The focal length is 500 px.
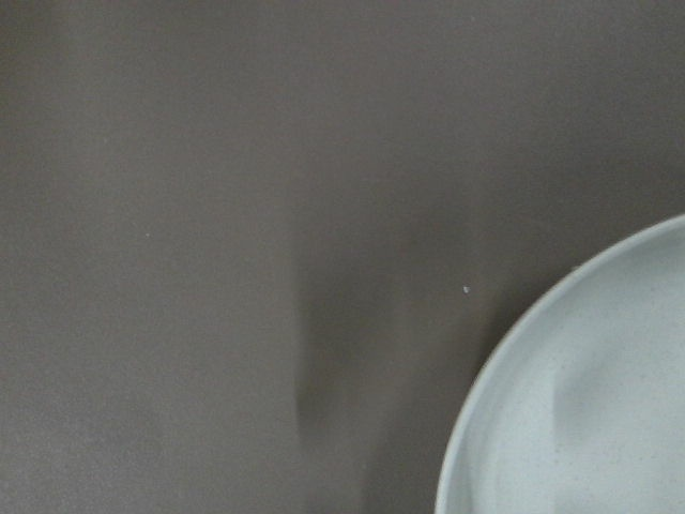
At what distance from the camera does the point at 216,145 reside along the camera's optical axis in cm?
16.1

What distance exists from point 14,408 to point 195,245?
0.08 meters

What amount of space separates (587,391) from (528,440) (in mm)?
27

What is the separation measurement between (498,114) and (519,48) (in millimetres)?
22

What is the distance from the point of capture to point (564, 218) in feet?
0.56

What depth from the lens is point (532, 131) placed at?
6.58 inches

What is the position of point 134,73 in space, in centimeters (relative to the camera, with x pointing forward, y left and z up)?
(15.7, 6.6, 5.9)

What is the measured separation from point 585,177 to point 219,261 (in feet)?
0.42

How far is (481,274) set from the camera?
0.17 metres

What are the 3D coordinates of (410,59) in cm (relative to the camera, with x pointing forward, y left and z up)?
(16.2, -2.2, 6.5)

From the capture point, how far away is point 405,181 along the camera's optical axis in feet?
0.55

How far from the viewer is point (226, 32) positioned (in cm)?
15.7

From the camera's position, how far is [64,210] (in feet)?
0.53

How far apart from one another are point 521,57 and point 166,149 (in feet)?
0.39

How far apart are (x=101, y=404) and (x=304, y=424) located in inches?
2.73

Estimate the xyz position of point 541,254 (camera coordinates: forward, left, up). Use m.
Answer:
(0.173, -0.069, 0.002)

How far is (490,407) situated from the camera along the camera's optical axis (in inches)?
6.62

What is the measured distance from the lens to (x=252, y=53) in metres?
0.16
